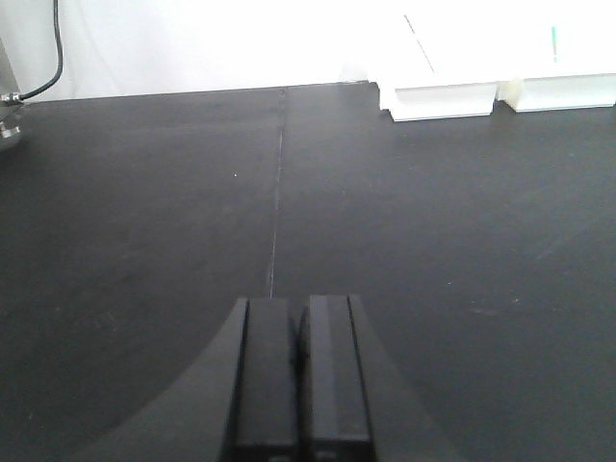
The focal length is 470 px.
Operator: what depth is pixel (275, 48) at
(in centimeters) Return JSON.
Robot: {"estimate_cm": 80.7}
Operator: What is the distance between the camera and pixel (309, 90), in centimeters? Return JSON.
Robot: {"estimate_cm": 79.8}
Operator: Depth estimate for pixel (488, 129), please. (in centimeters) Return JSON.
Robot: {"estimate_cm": 60.0}
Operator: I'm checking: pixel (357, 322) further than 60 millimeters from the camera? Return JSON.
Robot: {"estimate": true}
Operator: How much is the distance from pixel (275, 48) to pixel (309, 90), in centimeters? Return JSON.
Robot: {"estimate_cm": 9.3}
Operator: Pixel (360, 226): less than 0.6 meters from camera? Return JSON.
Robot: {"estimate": true}
